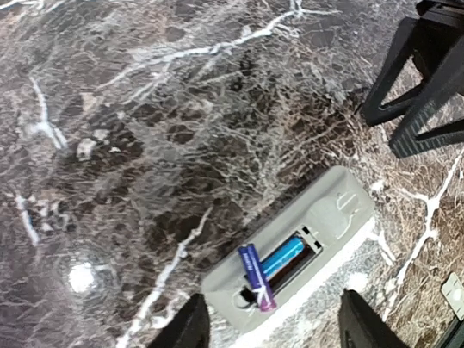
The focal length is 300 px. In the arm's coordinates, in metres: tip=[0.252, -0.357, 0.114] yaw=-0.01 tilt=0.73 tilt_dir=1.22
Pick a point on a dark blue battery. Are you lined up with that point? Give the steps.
Dark blue battery: at (261, 288)
Spot straight below the gripper: (237, 272)
Gap right in the picture ~ 0.012 m
Gap up in the picture ~ -0.008 m
Picture right, in the arm's axes = (cos(yaw), sin(yaw)) = (cos(-0.01), sin(-0.01)) = (1.000, -0.010)
Picture up, in the arm's axes = (-sin(yaw), cos(yaw)) = (0.010, 1.000)
Move = gap right * picture right + gap up * picture up = 0.012 * (1.000, -0.010) + (-0.008) * (0.010, 1.000) = (0.012, -0.008) m
Target = tip + move = (0.252, -0.357) + (0.012, -0.008) = (0.264, -0.365) m
Distance to move = sqrt(0.012**2 + (-0.008)**2) = 0.014 m
Lined up (within 0.02 m)? 0.014 < 0.02, so yes
